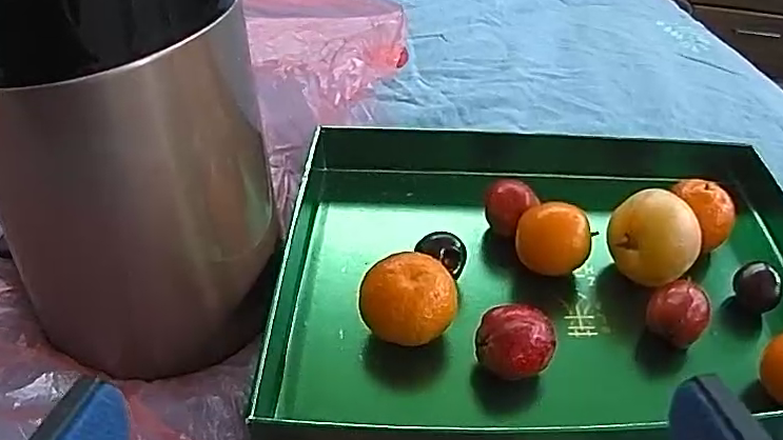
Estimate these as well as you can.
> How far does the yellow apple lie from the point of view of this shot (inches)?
12.4 in
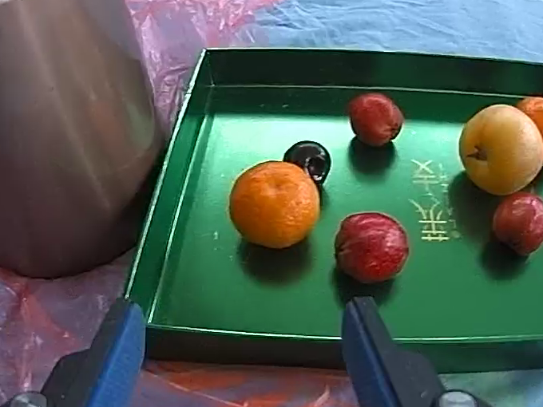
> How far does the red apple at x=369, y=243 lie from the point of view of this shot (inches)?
8.7 in
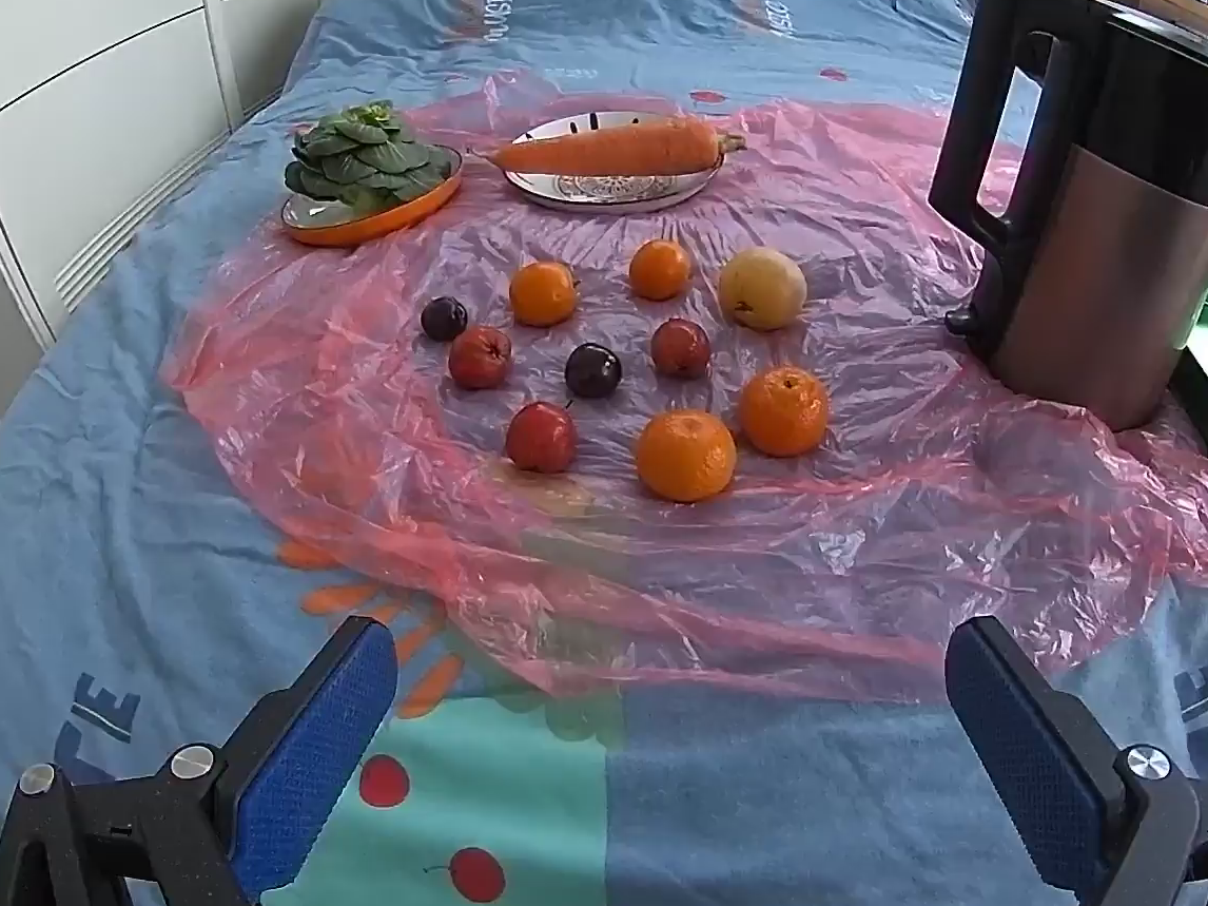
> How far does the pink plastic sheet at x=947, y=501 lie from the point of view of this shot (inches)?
11.3 in
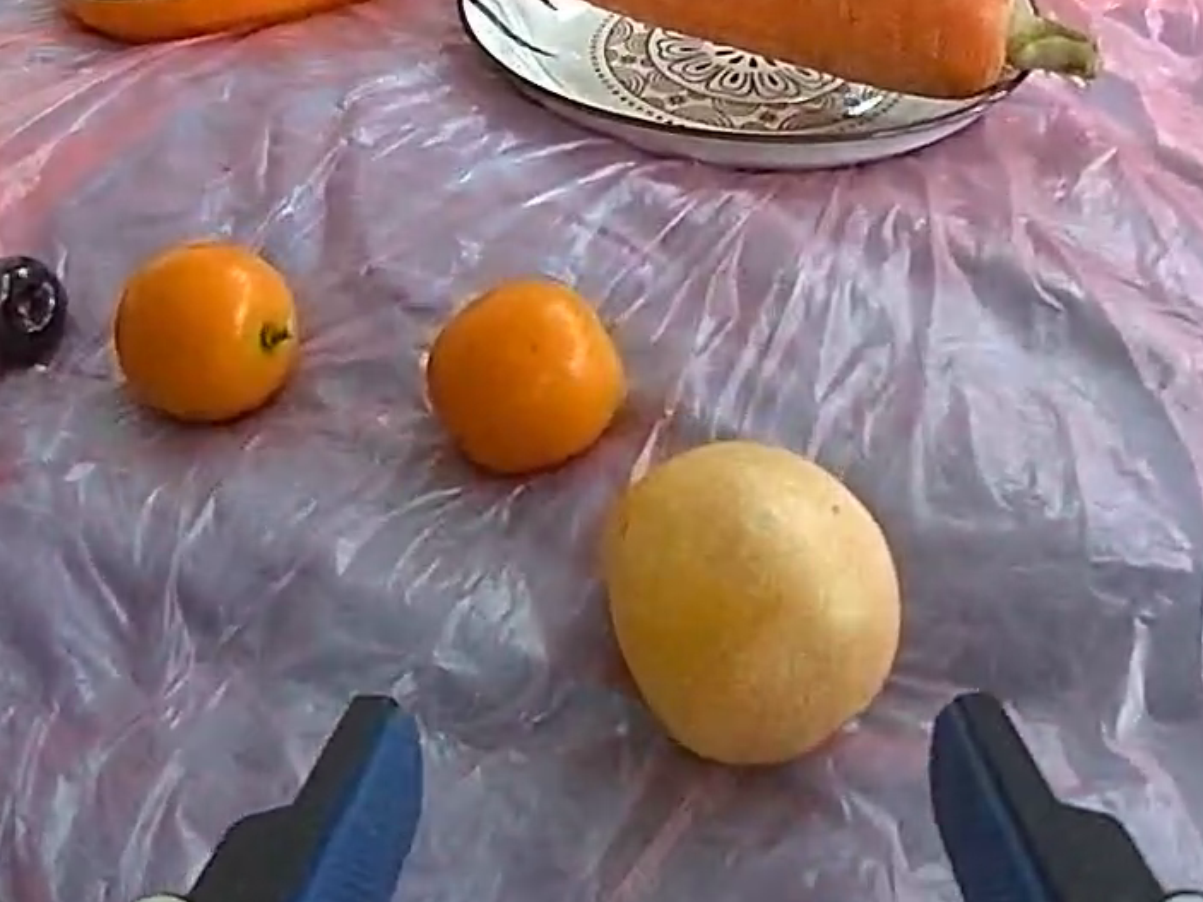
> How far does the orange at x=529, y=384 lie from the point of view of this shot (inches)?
7.7 in
